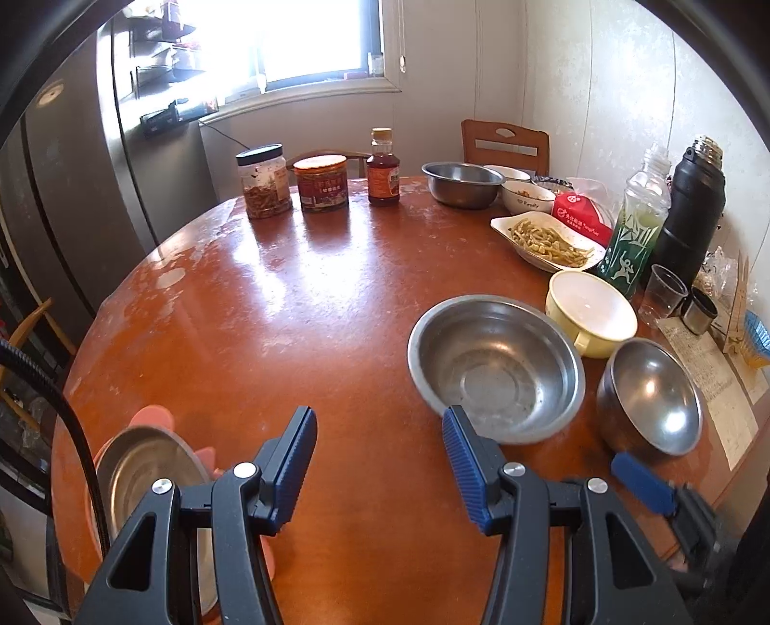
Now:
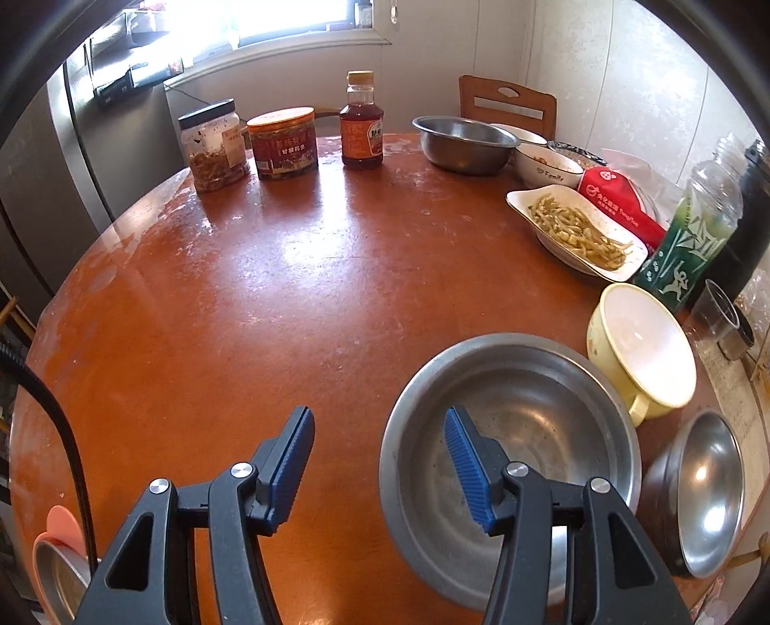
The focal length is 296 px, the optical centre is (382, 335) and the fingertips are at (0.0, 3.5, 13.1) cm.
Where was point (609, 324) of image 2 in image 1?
[558, 297]
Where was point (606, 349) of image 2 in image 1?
[555, 310]
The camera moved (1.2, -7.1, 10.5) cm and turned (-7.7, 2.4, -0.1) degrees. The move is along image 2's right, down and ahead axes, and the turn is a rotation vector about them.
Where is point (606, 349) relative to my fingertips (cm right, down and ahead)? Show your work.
Match in image 1: (555, 310)
Lens distortion: too large to triangulate
Estimated depth ≈ 15.5 cm
Right of the camera ≈ 14.9 cm
Down from the camera ≈ 0.9 cm
From the fingertips = (right, down, depth) - fingertips = (14.9, 0.9, 15.5) - (0.0, 3.5, 13.1) = (14.9, -2.6, 2.4) cm
Would the fingertips close on that exact spot? no
